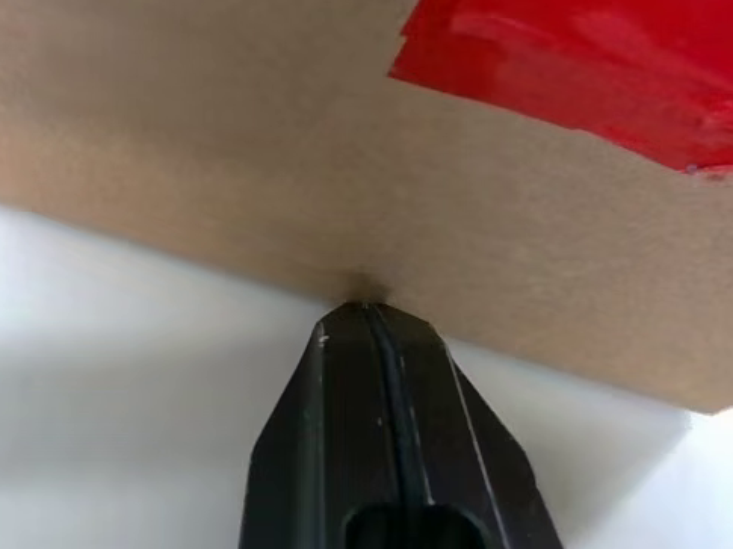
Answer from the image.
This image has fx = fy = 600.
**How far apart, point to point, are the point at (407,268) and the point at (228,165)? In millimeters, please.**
Roughly 29 millimeters.

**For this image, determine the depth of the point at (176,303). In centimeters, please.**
Roughly 9.3 centimeters.

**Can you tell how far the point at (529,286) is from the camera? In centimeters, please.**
Roughly 8.7 centimeters.

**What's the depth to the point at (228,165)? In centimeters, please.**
Roughly 7.2 centimeters.

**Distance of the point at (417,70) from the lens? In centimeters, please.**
Roughly 6.1 centimeters.

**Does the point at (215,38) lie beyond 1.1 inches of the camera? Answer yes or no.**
Yes.

